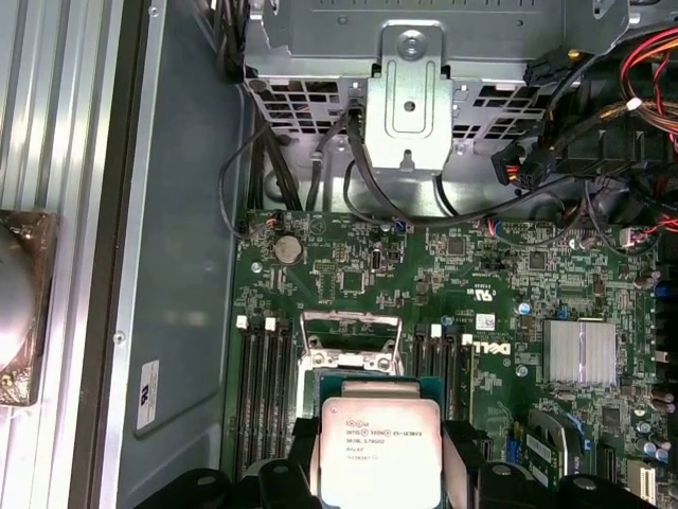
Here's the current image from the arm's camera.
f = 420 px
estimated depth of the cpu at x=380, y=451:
0.14 m
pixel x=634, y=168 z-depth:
0.24 m
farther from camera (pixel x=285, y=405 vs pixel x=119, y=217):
pixel x=285, y=405
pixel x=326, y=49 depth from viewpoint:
0.24 m
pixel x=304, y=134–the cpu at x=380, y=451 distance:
0.25 m
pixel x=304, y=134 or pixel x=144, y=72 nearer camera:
pixel x=144, y=72
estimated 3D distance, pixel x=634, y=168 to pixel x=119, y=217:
0.27 m
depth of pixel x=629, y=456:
0.29 m
